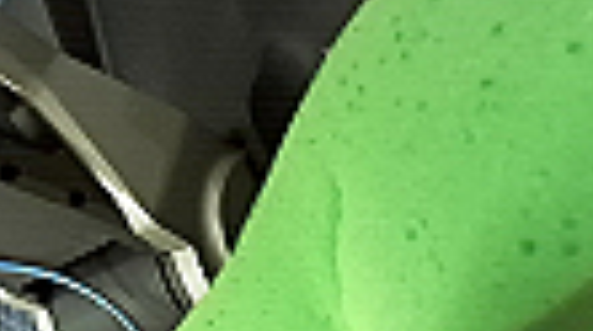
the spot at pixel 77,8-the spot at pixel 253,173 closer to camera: spot at pixel 253,173
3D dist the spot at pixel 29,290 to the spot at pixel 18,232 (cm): 7.7
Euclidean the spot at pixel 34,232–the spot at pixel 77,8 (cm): 27.8
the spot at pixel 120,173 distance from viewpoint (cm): 22.1
